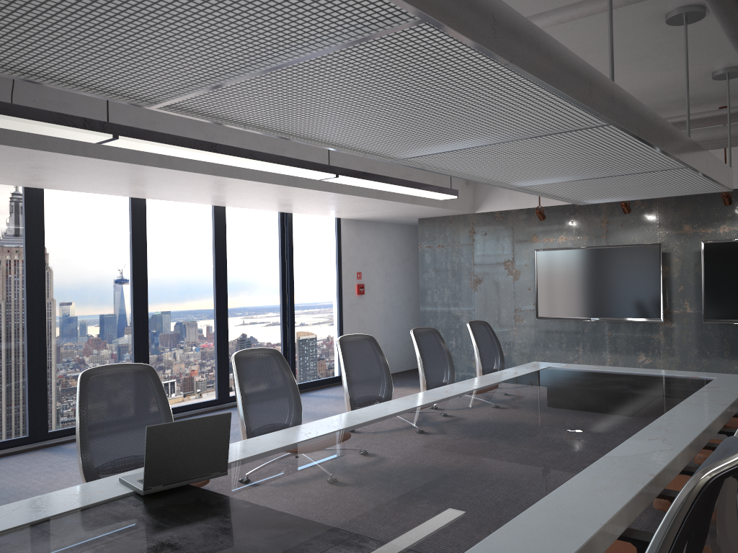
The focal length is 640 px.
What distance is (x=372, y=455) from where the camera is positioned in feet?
9.90

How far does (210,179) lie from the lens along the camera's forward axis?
589cm

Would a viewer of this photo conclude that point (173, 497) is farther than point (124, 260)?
No

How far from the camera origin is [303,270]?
364 inches

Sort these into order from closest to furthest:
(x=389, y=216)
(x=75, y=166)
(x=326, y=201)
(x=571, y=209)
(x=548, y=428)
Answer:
(x=548, y=428), (x=75, y=166), (x=326, y=201), (x=571, y=209), (x=389, y=216)

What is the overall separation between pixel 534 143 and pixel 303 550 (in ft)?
8.22

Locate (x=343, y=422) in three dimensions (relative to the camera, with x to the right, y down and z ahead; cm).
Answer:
(-15, 85, 373)

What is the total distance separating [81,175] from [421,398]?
11.5 feet

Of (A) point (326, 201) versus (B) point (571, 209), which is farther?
(B) point (571, 209)

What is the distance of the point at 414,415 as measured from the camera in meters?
3.90

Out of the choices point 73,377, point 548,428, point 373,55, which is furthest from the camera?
point 73,377

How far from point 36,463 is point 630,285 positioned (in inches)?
267

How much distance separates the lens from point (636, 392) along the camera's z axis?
450 cm

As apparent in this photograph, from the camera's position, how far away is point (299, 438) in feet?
11.1

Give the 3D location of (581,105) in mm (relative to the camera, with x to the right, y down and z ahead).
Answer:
(898, -724, 2703)

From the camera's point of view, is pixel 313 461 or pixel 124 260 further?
pixel 124 260

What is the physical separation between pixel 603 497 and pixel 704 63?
4482 mm

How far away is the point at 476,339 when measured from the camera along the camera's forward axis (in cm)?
601

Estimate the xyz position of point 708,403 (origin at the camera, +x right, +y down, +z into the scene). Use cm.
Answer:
(214, 80, 403)

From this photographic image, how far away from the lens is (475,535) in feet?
6.72

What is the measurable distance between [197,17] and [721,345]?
742cm

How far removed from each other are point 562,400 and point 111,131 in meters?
3.31

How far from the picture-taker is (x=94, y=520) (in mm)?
2256
